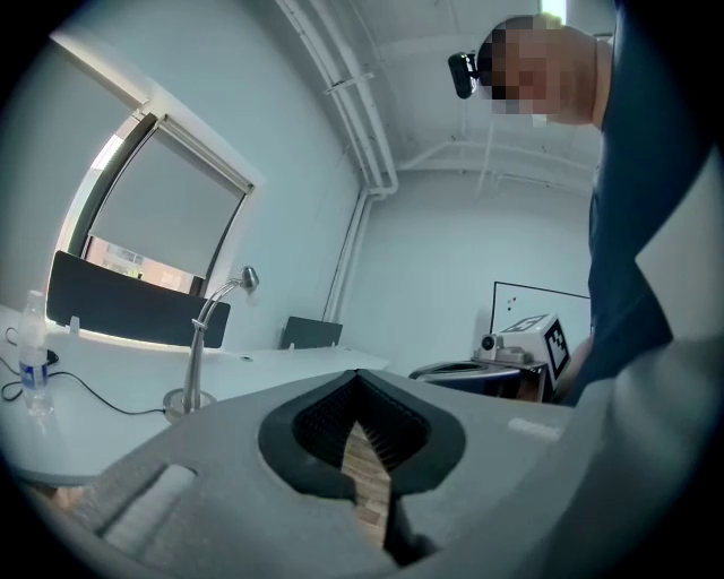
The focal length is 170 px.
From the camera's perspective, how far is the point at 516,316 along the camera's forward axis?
1.219 metres

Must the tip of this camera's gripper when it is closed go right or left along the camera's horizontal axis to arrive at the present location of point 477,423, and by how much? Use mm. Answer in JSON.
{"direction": "right", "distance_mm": 36}

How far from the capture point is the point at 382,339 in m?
1.782

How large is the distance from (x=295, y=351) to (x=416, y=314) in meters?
1.230

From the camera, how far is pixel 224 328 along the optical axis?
714 millimetres

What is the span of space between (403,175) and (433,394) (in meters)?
2.895

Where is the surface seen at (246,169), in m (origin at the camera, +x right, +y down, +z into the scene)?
(-0.688, -0.718, 0.782)

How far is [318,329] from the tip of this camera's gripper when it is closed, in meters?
1.406

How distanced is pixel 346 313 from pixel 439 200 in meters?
1.891

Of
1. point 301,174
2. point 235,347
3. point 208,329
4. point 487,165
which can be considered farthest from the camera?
point 487,165

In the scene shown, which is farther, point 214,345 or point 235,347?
point 235,347

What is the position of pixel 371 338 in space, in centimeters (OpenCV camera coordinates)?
(11.6, 54.9, 182.0)

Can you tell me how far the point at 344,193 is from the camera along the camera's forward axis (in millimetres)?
1706

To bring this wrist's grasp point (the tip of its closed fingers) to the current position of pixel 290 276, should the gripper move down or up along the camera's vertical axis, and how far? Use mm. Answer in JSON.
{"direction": "up", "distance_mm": 144}

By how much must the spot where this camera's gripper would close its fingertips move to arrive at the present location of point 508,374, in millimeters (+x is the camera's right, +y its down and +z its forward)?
(119, 21, 1)

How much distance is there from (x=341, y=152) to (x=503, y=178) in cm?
194.7

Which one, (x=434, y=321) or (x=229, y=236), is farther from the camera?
(x=434, y=321)

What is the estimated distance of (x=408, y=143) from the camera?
1892mm

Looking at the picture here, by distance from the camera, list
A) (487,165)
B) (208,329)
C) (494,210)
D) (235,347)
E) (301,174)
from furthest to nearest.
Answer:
(494,210) → (487,165) → (301,174) → (235,347) → (208,329)

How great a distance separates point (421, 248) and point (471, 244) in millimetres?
590

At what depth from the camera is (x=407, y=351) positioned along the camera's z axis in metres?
1.683

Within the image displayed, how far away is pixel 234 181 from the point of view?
82.1 centimetres

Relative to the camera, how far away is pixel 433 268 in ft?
5.943

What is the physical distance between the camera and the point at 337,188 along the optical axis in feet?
5.151

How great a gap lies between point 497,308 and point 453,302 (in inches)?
17.75

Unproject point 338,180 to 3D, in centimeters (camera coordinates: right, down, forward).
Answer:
(-22.7, -111.1, 156.8)

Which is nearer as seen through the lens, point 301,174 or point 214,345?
point 214,345
